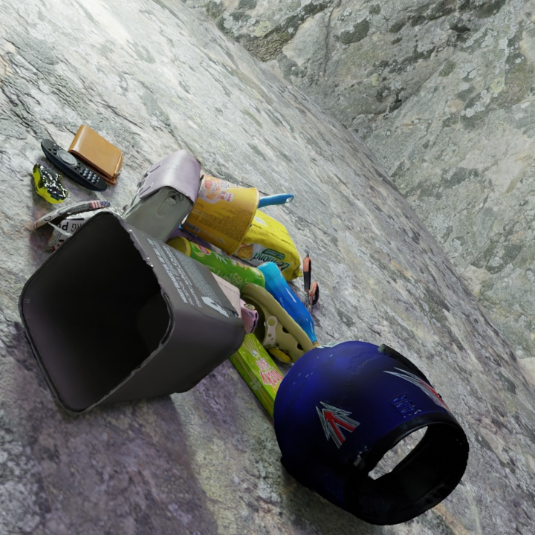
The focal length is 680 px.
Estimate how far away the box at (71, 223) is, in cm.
105.3
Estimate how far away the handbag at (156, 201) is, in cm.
121.8
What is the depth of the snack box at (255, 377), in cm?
116.6
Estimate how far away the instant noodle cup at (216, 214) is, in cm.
127.6
